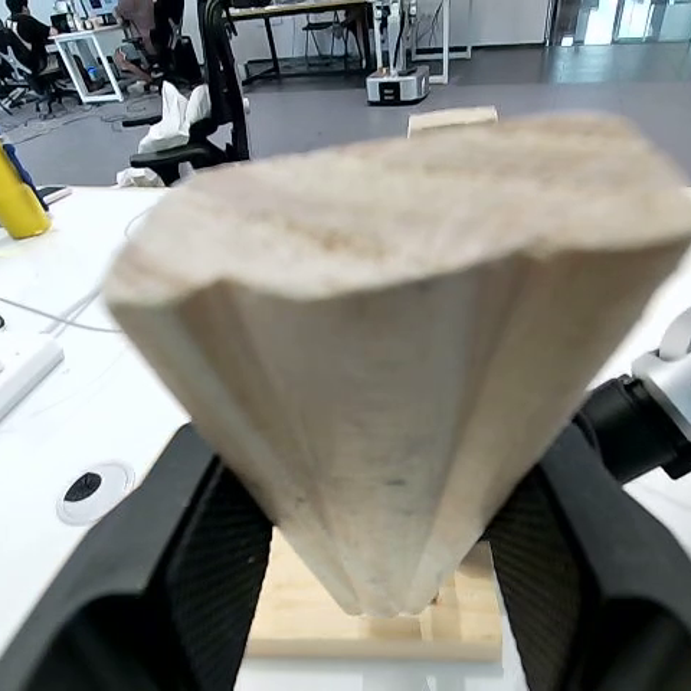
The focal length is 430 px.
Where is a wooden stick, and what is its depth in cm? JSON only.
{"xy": [379, 320], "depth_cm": 4.2}
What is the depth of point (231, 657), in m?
0.068
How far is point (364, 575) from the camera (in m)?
0.097
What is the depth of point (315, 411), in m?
0.052
